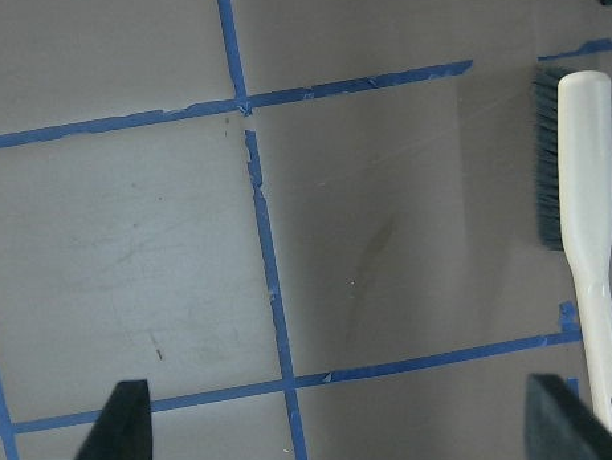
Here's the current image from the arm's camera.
In the pointing direction, the distance still to close between the jaws and the handle at 607,377 is 0.278 m.
Seen from the wrist camera, the handle at 607,377 is offset from the fingertips by 0.221 m right.
